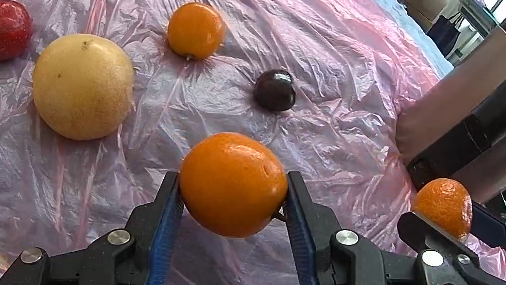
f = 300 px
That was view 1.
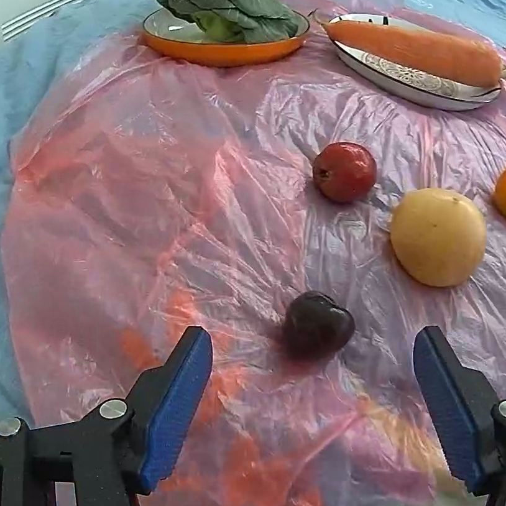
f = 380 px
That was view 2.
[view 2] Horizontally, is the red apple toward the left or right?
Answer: Right
